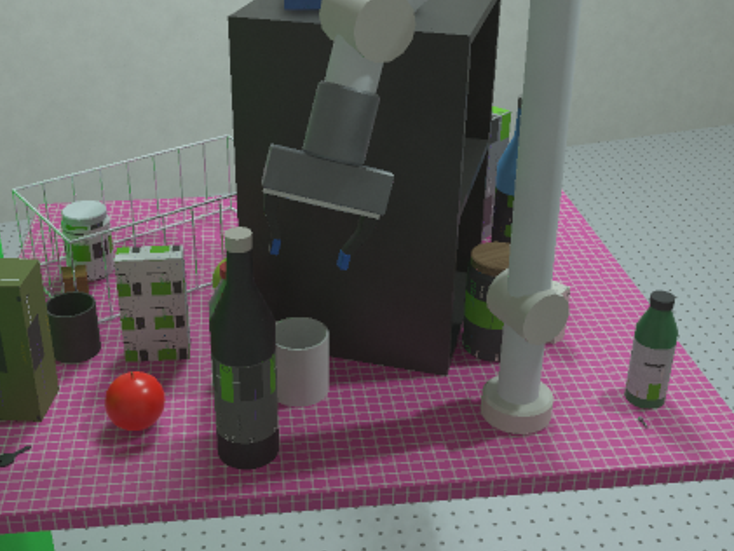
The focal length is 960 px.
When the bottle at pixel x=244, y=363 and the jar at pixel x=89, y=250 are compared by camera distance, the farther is the jar.
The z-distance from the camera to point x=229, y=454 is 1.17 m.
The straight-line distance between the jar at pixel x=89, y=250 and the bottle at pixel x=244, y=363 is 0.54 m.
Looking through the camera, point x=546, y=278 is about 1.15 m away.
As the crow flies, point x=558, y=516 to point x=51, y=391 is 1.48 m.
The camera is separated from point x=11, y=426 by 1.23 m.
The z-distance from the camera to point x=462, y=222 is 1.53 m.
